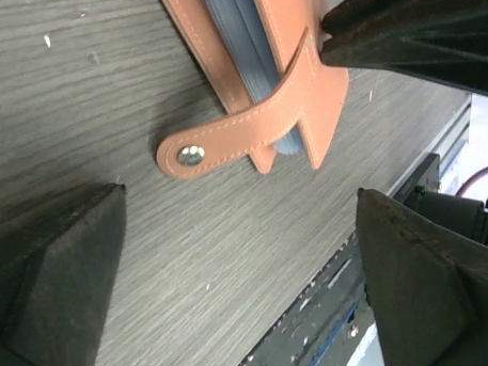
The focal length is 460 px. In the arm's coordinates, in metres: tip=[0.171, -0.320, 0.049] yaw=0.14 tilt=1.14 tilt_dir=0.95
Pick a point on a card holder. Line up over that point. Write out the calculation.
Card holder: at (302, 105)
Where the gripper would land: (159, 183)
Offset right in the image ≈ 0.038 m
Offset up in the image ≈ 0.028 m
Image right, in the arm's axes = (cos(yaw), sin(yaw)) = (cos(0.14), sin(0.14)) = (0.990, 0.140)
Image up, in the arm's axes = (-sin(yaw), cos(yaw)) = (-0.140, 0.990)
Move = offset right · image right + offset up · image up = 0.038 · (0.990, 0.140) + 0.028 · (-0.140, 0.990) = (0.034, 0.033) m
Target = tip + move = (0.171, -0.320) + (0.034, 0.033) = (0.205, -0.287) m
Distance to move = √(0.034² + 0.033²) = 0.047 m
Lined up before the move (within 0.02 m)? 0.047 ≥ 0.02, so no
